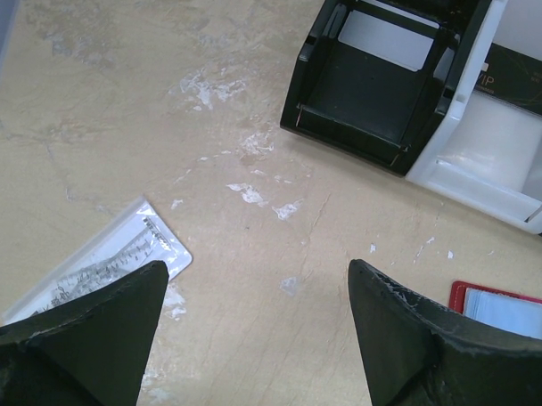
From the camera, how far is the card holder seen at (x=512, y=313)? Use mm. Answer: about 295 millimetres
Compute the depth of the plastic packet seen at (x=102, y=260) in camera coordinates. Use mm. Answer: about 330 millimetres
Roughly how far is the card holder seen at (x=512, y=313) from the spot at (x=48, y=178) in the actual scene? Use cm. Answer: about 45.5 centimetres
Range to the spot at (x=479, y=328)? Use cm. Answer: about 7.5 centimetres
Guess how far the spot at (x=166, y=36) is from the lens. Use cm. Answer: about 36.6 centimetres
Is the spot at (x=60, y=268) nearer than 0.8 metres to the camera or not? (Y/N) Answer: Y
